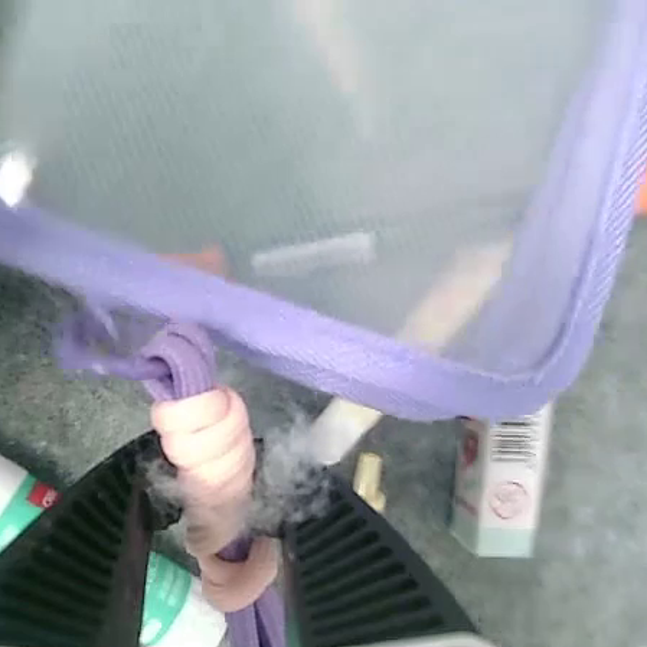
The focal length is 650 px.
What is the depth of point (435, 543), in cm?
18.4
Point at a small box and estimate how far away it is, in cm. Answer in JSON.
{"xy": [500, 482], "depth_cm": 16.8}
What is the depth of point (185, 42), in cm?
15.6
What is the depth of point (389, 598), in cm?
8.9
